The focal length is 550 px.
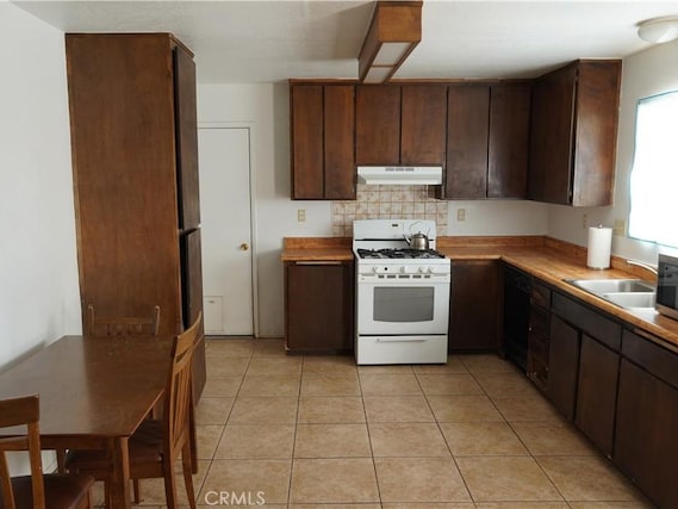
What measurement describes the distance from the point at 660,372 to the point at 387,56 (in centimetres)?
201

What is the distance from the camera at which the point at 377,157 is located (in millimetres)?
4610

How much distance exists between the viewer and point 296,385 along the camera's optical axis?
4.02 m

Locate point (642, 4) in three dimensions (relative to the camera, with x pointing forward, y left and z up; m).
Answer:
(2.54, -1.39, 1.15)

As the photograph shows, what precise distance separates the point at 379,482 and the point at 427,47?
8.22 feet

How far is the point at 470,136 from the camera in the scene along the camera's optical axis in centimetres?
462

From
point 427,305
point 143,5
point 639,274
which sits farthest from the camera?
point 427,305

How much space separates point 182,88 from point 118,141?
50 cm

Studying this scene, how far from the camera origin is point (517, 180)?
4.68m

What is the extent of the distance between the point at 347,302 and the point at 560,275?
169 cm

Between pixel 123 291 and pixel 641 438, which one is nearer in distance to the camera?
pixel 641 438

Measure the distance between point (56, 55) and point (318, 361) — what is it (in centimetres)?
287

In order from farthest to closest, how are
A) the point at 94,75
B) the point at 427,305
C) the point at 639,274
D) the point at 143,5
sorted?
the point at 427,305 > the point at 639,274 > the point at 94,75 > the point at 143,5

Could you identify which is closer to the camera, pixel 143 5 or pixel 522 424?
pixel 143 5

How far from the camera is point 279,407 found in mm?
3652

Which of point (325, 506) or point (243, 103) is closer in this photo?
point (325, 506)

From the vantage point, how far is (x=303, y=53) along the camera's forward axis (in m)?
3.51

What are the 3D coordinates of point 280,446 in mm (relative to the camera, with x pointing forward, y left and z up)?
(3122, 334, -1097)

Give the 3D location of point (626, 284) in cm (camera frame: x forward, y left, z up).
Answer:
(343, -178, -18)

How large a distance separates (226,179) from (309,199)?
804 mm

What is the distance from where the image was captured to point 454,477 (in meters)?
2.82

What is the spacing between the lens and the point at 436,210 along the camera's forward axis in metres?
4.99

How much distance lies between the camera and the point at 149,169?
303 cm
